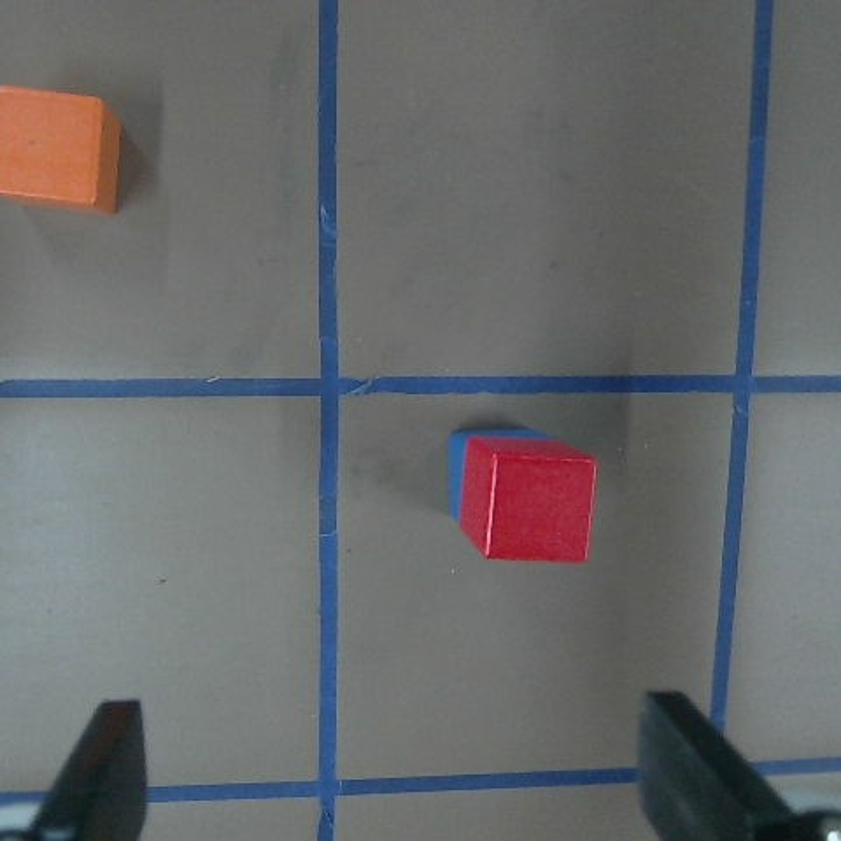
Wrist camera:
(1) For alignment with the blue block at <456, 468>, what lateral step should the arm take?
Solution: 2.2 inches to the right or so.
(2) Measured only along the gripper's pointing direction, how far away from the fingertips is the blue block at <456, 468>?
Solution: Still 11.0 inches.
